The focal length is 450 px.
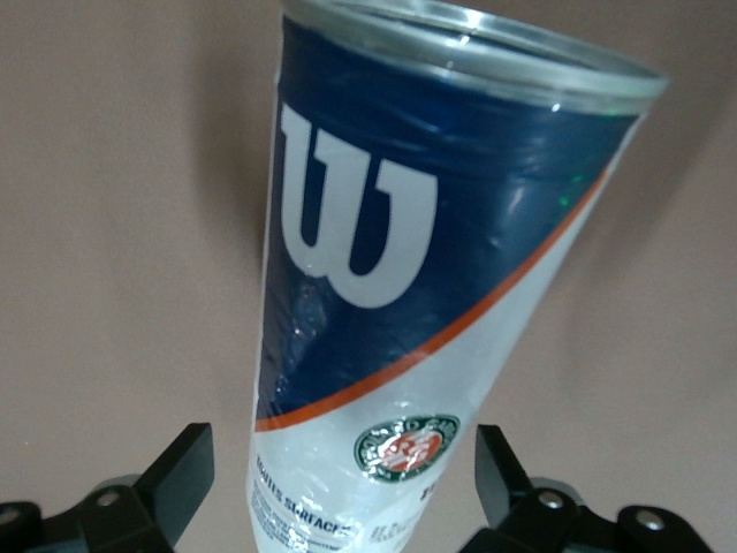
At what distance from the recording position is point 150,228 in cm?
17.0

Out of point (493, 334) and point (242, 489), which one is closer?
point (493, 334)

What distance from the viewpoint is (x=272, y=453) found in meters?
0.134

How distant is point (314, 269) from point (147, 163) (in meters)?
0.101

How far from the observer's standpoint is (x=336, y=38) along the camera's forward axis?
0.066 m

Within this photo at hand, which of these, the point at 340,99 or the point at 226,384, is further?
the point at 226,384

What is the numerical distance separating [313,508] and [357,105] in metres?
0.118

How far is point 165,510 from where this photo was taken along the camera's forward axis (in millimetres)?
117

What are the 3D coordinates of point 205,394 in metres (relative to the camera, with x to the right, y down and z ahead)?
(-0.083, 0.056, 0.222)

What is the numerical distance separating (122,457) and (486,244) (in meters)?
0.275

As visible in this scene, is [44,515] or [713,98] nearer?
[713,98]

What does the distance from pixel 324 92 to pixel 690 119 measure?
0.388 feet

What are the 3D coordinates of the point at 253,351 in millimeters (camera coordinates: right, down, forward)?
(-53, 32, 202)

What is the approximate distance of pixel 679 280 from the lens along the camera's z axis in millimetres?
161

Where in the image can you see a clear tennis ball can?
[426, 289]

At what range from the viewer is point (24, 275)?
0.189m

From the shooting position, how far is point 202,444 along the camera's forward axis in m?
0.142

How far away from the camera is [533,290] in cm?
12.1
